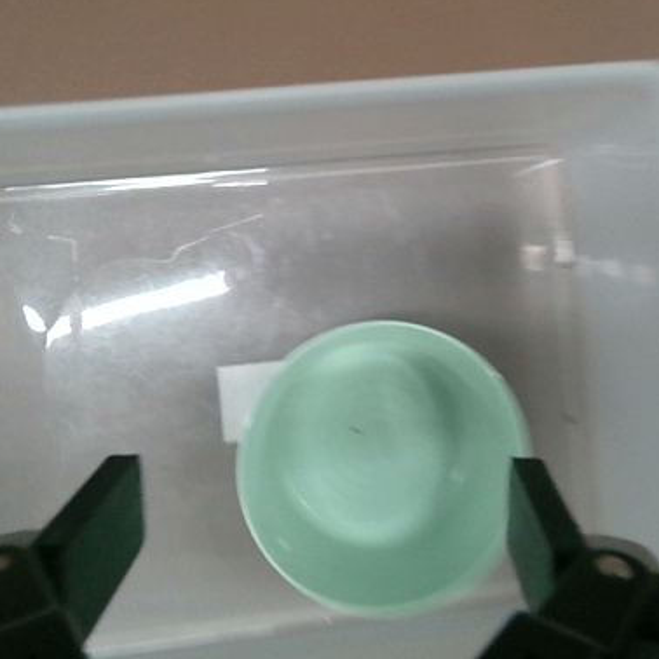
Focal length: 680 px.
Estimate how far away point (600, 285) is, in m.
0.319
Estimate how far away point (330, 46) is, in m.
0.332
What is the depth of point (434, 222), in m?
0.332
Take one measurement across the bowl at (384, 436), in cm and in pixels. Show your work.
True size ≈ 12.0 cm
Edge pixels: (343, 609), (415, 324)
Size in pixels = √((415 − 343)² + (609 − 324)²) = 294 px
